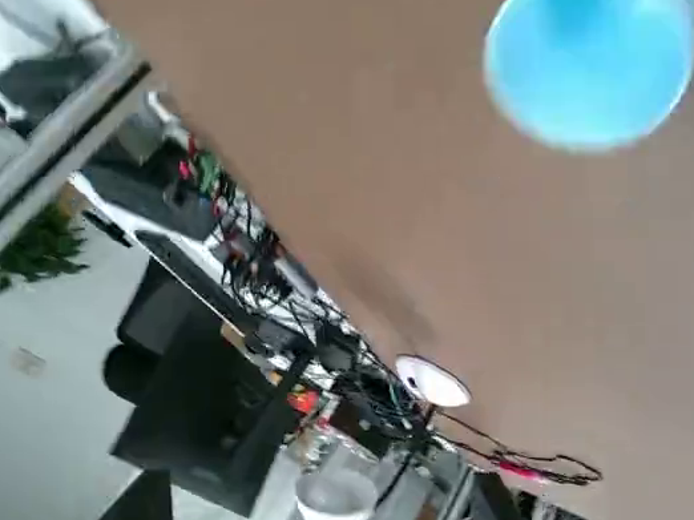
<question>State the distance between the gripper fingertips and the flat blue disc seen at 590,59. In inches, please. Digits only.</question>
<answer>8.3</answer>
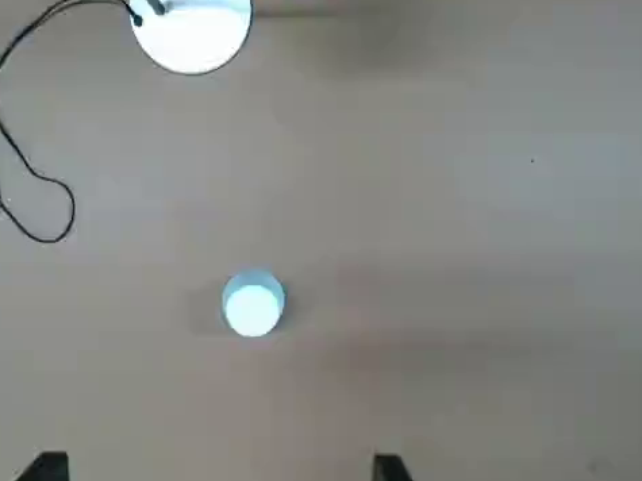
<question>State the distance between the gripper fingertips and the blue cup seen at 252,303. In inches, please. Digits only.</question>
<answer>15.9</answer>
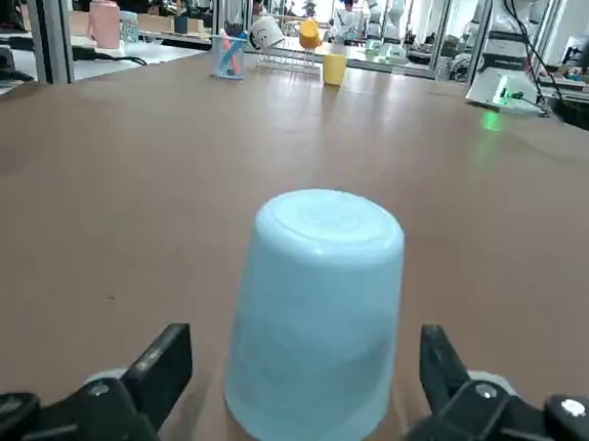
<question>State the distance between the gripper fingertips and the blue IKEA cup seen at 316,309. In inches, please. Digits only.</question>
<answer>1.1</answer>
